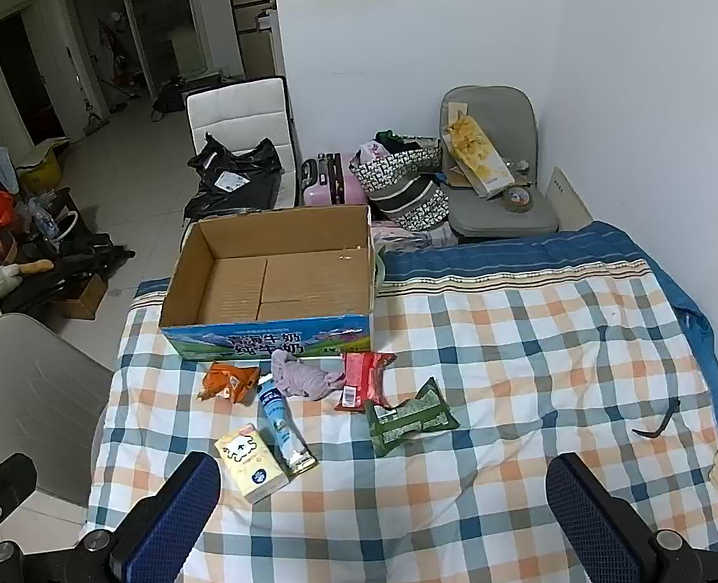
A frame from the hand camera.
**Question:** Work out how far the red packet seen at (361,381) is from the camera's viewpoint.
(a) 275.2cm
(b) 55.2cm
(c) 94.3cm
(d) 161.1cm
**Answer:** (b)

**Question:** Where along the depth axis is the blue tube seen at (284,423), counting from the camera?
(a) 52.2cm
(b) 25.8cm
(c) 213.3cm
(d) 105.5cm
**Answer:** (a)

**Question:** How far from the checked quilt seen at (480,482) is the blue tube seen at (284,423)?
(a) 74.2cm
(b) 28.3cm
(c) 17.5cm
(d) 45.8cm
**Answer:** (b)

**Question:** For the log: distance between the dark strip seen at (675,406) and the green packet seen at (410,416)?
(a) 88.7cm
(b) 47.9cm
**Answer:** (b)

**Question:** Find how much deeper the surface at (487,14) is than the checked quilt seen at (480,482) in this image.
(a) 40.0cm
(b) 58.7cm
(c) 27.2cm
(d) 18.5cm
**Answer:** (b)

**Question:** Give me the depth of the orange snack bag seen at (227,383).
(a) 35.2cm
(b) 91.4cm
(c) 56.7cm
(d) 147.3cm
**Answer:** (c)

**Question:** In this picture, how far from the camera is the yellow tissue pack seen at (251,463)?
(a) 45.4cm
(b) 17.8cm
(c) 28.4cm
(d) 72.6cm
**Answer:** (a)

